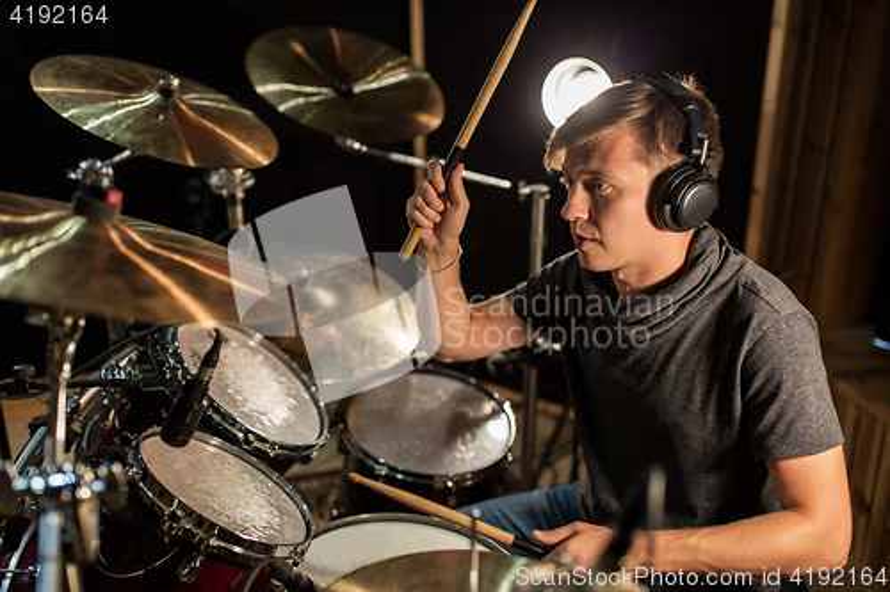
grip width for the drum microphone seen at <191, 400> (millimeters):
42
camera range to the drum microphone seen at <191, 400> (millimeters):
1092
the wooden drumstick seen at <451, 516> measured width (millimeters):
17
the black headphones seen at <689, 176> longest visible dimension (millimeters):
228
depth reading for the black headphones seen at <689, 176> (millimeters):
1197
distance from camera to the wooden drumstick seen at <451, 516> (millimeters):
1080
